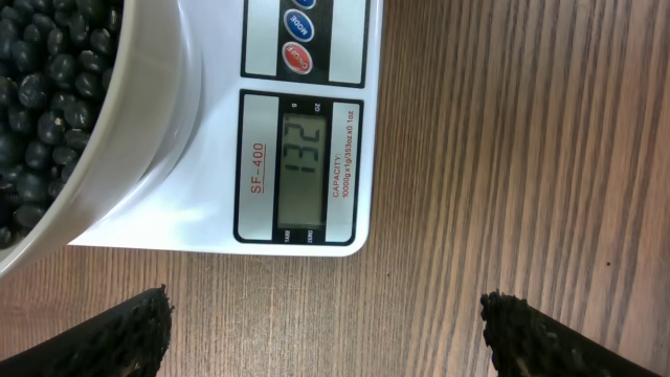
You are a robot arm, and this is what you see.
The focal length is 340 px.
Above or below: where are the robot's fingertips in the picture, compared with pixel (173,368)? The robot's fingertips appear above pixel (173,368) in the picture.
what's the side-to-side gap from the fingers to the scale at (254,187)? Roughly 3.6 centimeters to the left for the scale.
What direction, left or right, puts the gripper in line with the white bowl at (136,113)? The answer is left.
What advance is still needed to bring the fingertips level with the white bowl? Approximately 0.9 centimeters.
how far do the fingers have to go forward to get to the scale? I'd say 6.6 centimeters.
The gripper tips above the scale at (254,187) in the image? No.
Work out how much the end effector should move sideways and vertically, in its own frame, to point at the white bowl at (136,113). Go 4.6 centimeters to the left and 5.3 centimeters up.
